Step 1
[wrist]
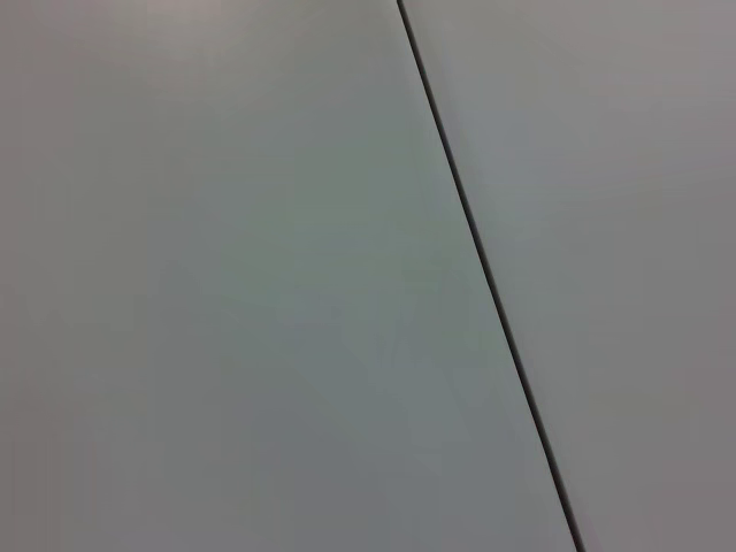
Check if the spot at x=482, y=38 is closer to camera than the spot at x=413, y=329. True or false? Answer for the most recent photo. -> false
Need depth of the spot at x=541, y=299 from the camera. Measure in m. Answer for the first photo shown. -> 0.342 m
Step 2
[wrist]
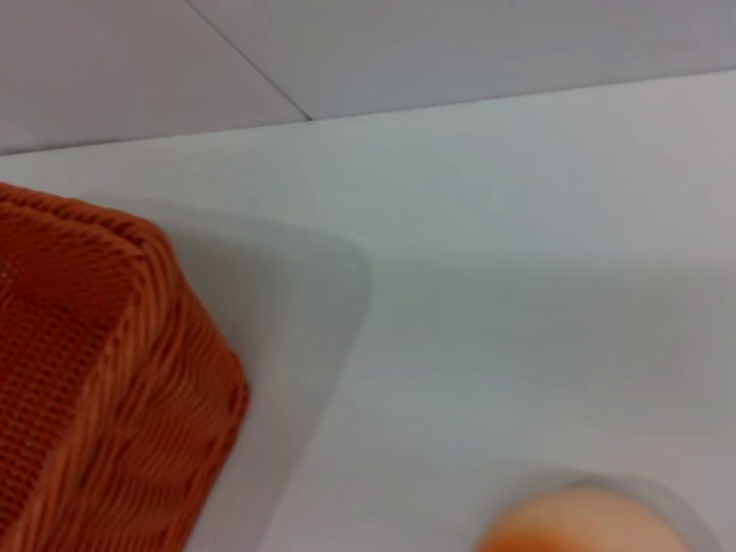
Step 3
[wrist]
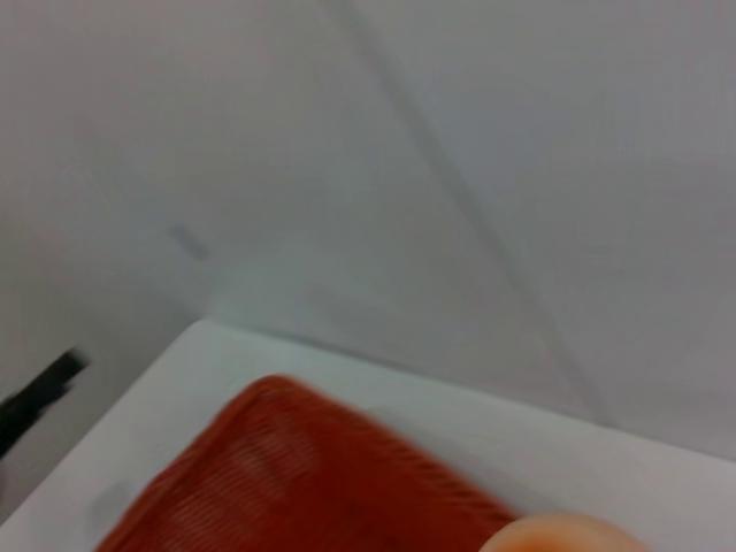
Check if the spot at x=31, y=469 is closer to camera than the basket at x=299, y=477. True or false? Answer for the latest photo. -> false
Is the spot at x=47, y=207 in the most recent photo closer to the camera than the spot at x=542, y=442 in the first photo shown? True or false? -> false
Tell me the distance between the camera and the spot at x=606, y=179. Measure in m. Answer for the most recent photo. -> 0.321 m
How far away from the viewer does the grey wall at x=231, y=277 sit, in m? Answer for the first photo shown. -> 0.352 m
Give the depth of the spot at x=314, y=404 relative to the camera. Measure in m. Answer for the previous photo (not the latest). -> 0.410 m
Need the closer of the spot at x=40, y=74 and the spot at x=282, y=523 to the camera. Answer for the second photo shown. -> the spot at x=282, y=523
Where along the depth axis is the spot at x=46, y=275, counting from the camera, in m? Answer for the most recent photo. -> 1.161 m
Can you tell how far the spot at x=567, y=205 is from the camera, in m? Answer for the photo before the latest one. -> 0.379 m
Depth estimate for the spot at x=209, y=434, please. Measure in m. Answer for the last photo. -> 0.531 m
